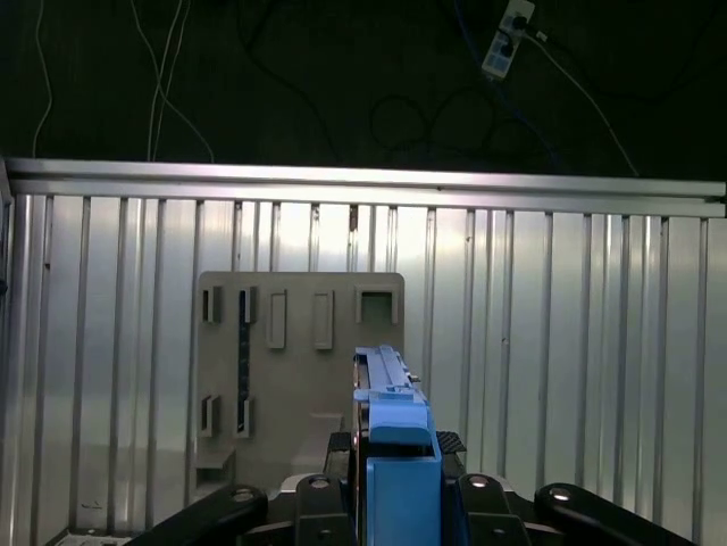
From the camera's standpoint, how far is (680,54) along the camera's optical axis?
1296 mm

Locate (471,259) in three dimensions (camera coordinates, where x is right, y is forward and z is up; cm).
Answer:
(11.3, 46.2, 2.0)

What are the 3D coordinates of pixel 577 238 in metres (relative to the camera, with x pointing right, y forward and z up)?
(0.221, 0.458, 0.042)

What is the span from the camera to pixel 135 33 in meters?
1.322

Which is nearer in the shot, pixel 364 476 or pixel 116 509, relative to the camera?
pixel 364 476

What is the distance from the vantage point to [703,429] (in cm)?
45.1

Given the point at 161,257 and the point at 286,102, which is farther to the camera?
the point at 286,102

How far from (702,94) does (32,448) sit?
5.647 feet

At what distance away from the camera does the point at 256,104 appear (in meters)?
1.303

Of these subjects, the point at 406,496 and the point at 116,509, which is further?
the point at 116,509

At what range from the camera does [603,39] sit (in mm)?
1295

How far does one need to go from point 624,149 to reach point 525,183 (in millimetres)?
1051

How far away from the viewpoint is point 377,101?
129.2 centimetres

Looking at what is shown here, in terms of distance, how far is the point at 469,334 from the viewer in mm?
459

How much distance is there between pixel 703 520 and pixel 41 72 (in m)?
1.788

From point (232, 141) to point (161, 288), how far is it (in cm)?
94.8

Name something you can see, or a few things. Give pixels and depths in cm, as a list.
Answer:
- disk [389, 398]: 14.4 cm

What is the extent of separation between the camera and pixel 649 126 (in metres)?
1.287
